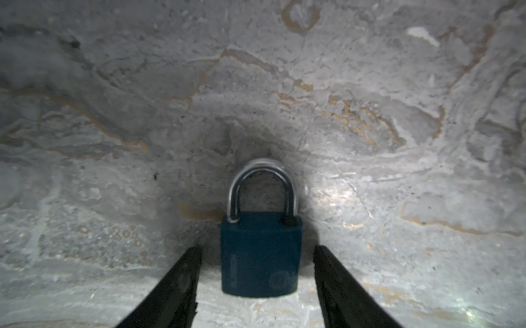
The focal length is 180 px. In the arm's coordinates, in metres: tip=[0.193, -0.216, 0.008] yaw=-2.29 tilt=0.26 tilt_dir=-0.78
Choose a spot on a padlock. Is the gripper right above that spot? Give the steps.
Padlock: at (260, 236)
Spot straight below the gripper: (257, 259)
Error right in the picture: about 0.001 m
Error up in the picture: about 0.020 m
Picture right, in the arm's axes = (cos(yaw), sin(yaw)) = (cos(-2.29), sin(-2.29)) = (-0.659, -0.752)
Picture up, in the arm's axes = (-sin(yaw), cos(yaw)) = (0.752, -0.659)
Move = error right * picture right + error up * picture up = 0.001 * (-0.659, -0.752) + 0.020 * (0.752, -0.659) = (0.014, -0.014) m
Target = tip + move = (0.193, -0.216) + (0.014, -0.014) = (0.207, -0.230) m
Length of the move = sqrt(0.014^2 + (-0.014)^2) = 0.01980 m
Lined up (within 0.02 m)? 0.01980 < 0.02, so yes
